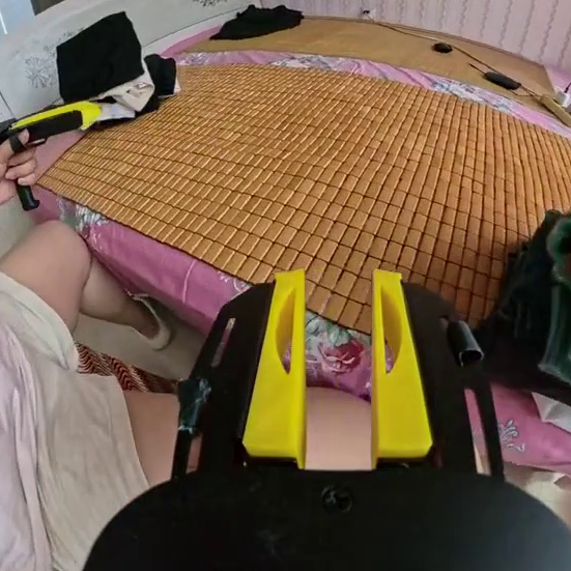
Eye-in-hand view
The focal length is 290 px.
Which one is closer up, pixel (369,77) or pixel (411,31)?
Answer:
pixel (369,77)
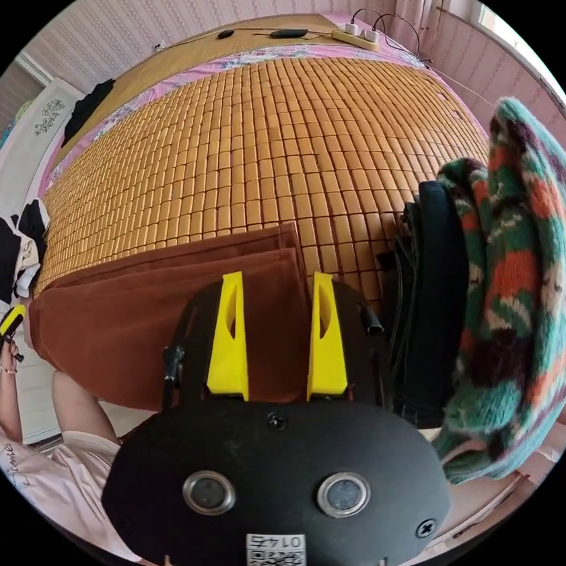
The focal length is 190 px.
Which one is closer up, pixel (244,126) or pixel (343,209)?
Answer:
pixel (343,209)
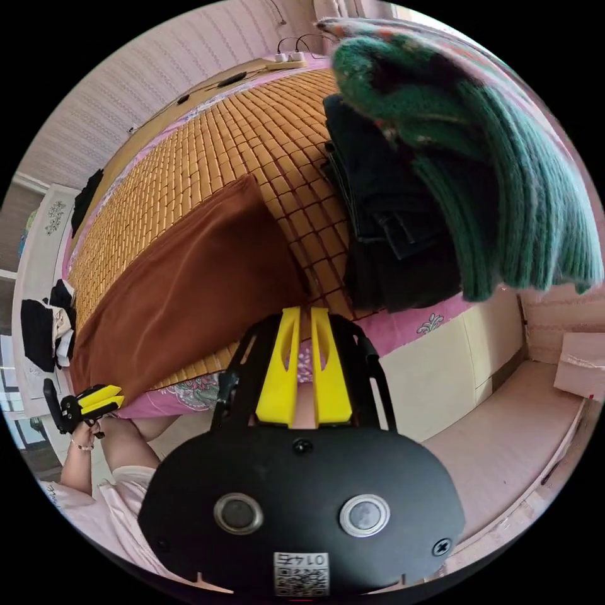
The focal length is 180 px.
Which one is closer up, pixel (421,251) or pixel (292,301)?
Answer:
pixel (421,251)
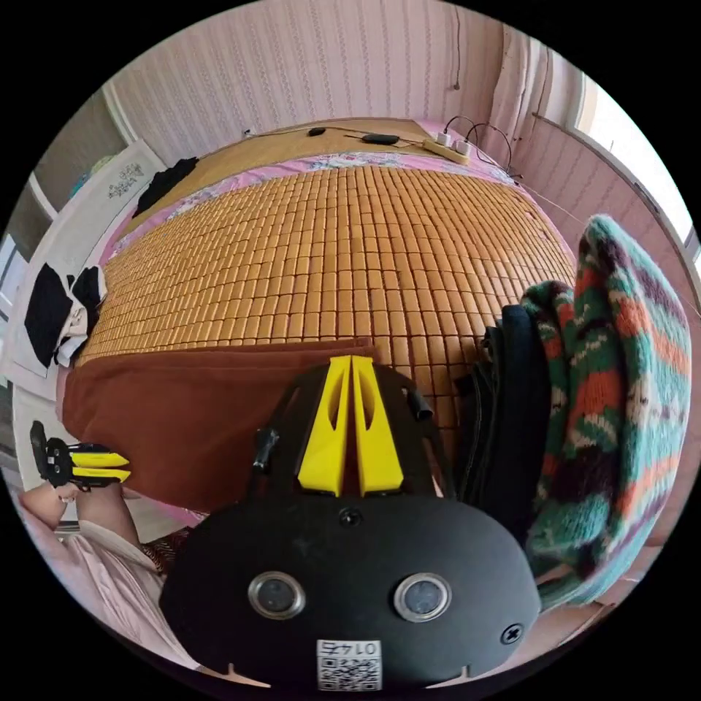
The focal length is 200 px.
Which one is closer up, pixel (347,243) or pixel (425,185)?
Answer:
pixel (347,243)
